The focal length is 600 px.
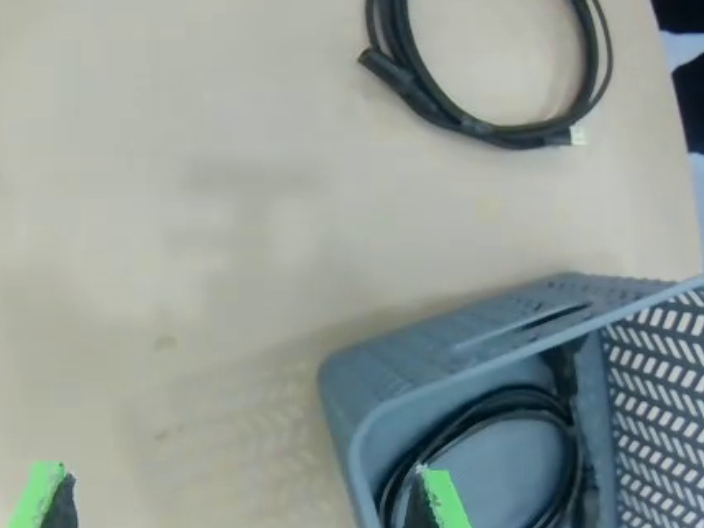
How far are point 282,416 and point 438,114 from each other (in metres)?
0.207

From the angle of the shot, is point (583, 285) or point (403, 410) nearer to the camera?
point (583, 285)

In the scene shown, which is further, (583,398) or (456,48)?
(583,398)

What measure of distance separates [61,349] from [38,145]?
0.398ft

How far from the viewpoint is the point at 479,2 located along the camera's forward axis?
0.366 meters

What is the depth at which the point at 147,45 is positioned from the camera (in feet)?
1.048

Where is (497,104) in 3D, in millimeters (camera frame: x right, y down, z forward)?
(96, -104, 375)

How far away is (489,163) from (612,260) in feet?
0.395

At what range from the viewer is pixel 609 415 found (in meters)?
0.412

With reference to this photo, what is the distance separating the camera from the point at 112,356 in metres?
0.329

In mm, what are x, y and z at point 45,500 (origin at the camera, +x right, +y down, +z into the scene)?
(-61, 47, 102)

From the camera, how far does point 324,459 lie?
0.366 metres

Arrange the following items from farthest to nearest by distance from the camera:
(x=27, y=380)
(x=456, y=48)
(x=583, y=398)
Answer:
(x=583, y=398), (x=456, y=48), (x=27, y=380)

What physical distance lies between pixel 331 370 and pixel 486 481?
14.9 centimetres

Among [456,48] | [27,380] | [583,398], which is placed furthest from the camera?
[583,398]

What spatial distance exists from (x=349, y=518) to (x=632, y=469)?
0.213m

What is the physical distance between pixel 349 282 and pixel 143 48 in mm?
185

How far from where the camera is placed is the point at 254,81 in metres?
0.336

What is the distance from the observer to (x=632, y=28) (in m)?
0.396

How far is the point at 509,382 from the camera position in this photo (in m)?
0.387

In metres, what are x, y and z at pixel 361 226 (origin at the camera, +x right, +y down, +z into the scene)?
(0.006, -0.023, 0.359)

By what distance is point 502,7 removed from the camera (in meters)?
0.371

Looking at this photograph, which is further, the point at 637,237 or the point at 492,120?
the point at 637,237
